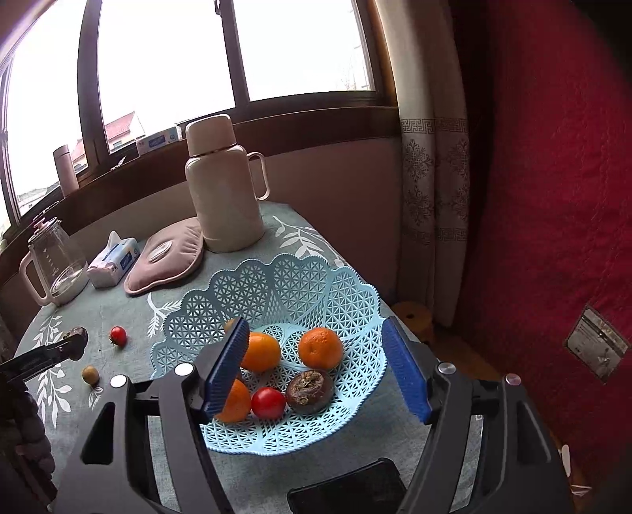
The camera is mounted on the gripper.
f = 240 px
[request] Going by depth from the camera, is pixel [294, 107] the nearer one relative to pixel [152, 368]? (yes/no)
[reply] No
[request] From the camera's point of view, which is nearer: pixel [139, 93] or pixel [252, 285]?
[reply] Pixel [252, 285]
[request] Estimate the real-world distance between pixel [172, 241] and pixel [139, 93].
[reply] About 24.1 inches
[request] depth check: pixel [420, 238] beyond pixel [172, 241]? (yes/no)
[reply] Yes
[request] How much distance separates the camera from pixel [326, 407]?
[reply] About 6.5 inches
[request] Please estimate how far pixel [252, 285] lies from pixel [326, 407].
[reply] About 6.6 inches
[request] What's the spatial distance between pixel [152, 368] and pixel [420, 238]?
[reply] About 35.1 inches
